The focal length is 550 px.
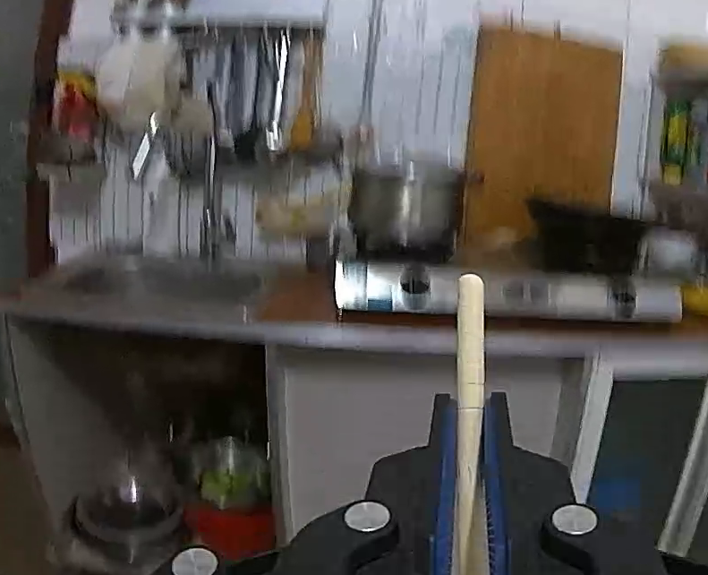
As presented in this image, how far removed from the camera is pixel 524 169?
1401 millimetres

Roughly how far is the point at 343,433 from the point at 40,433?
0.693 metres

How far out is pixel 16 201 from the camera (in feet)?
4.910

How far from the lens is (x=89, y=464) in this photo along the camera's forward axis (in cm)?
127.0

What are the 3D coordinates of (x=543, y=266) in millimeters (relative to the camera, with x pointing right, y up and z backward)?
(401, 45, -1125)

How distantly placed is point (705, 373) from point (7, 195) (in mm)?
1962

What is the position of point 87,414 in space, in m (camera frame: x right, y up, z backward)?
(-0.695, -0.317, -1.274)

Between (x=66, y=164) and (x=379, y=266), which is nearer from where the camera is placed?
(x=379, y=266)

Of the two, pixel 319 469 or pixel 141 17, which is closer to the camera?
pixel 319 469

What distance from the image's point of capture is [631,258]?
3.586ft

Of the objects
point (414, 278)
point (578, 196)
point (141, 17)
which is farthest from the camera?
point (578, 196)

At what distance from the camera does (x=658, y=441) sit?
100.1cm

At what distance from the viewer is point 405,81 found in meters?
1.387

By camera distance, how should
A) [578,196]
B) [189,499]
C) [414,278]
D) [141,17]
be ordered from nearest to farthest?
[414,278], [189,499], [141,17], [578,196]

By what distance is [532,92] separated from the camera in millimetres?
1361

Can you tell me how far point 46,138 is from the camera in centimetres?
131.1

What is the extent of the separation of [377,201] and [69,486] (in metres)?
0.998

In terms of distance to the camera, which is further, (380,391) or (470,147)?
(470,147)

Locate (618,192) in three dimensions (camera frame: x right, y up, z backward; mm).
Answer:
(754, 277, -1442)

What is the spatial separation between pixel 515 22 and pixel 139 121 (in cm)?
102.8

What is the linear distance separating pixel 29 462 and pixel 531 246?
1.327 meters

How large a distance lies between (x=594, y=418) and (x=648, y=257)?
0.599 m

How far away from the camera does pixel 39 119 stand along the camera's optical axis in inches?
56.38
